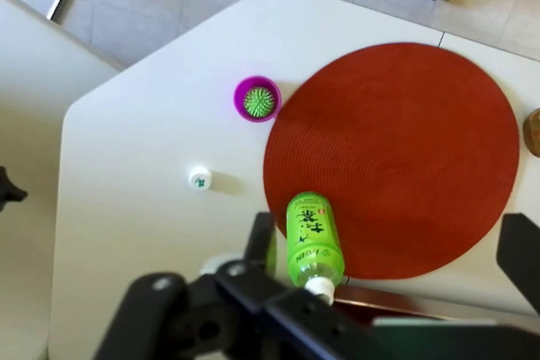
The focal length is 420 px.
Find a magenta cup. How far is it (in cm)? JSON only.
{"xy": [238, 98], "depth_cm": 52.3}
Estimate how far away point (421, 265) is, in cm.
66.2
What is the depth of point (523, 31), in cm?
120.6
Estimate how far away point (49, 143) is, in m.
0.632
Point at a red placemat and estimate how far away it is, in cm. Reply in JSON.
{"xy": [402, 146], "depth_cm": 58.2}
